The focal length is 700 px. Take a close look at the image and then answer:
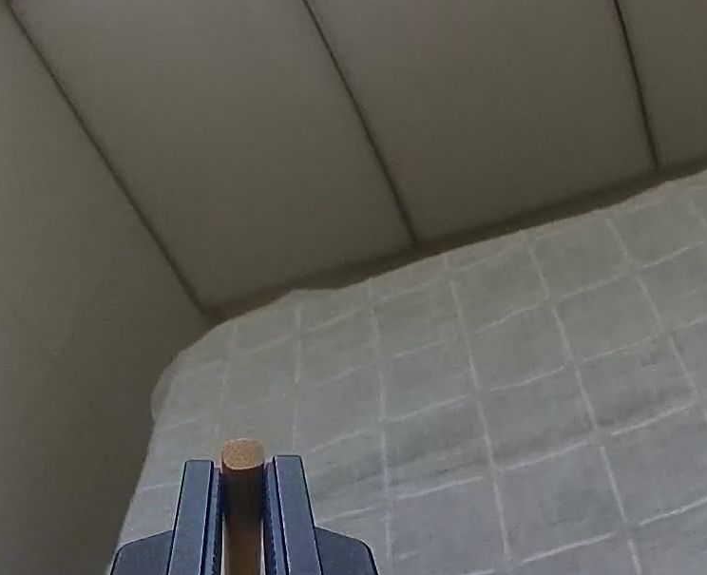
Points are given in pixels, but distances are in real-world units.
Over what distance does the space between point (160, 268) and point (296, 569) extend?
1.067 meters

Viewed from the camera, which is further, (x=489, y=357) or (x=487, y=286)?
(x=487, y=286)

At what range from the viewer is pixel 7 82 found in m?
0.840

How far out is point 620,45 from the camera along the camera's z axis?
0.929 meters

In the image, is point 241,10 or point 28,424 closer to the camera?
point 28,424

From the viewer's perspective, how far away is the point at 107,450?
861mm

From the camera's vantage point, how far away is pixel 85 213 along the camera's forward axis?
0.943 m

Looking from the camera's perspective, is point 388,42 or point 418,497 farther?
point 388,42

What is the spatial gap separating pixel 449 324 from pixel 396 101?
0.506 meters

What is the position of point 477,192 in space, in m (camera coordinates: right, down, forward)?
(0.191, -0.143, 1.062)

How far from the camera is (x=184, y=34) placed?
0.915m

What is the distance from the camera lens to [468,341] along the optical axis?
54.3 centimetres

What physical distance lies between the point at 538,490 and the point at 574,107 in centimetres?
71.9

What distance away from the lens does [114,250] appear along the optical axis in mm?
989

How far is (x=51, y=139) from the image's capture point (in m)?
0.904

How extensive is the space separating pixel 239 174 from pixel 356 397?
0.585m

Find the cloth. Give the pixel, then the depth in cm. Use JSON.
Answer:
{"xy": [621, 410], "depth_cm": 43.7}

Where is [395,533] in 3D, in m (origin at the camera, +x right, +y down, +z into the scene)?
(0.030, 0.155, 0.429)
